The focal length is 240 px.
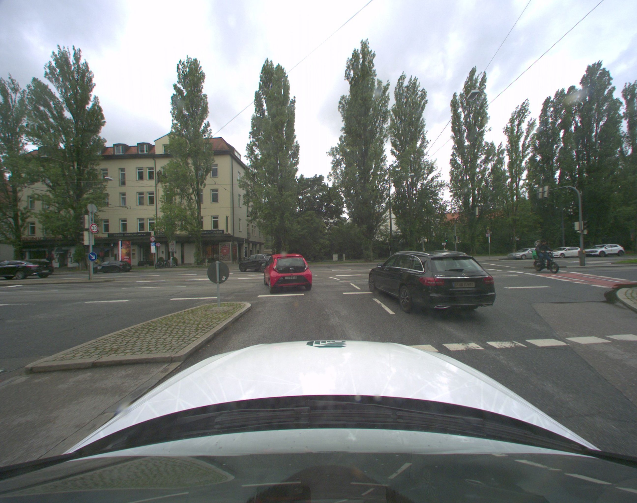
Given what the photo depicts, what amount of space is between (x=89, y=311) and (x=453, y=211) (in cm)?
4455

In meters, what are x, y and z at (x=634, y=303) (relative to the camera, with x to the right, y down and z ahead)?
(7.44, 1.27, 5.69)

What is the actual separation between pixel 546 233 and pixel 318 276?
167 feet

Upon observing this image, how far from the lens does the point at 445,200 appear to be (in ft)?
127

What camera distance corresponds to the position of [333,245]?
1554 inches

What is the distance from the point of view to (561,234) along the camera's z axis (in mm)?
38136

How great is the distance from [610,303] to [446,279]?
510 cm

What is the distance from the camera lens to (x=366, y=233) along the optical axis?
3132 centimetres

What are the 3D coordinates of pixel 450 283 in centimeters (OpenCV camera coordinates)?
(249, 65, 465)

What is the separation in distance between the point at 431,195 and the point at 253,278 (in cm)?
3035

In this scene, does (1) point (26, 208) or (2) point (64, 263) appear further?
(2) point (64, 263)

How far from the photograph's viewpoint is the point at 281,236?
103ft

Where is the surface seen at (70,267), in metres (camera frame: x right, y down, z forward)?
(-40.13, 2.73, 37.91)

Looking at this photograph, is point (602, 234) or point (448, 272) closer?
point (448, 272)

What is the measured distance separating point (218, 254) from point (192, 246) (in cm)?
415

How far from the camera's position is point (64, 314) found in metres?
6.85

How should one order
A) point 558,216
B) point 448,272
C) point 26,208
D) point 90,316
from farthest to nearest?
point 558,216
point 26,208
point 90,316
point 448,272

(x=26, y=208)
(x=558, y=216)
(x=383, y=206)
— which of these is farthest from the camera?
(x=558, y=216)

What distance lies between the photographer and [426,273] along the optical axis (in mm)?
4860

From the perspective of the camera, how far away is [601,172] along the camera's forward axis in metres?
37.5

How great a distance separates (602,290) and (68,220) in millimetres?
47740

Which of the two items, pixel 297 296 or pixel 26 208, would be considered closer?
pixel 297 296

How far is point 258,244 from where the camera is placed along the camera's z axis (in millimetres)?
55987
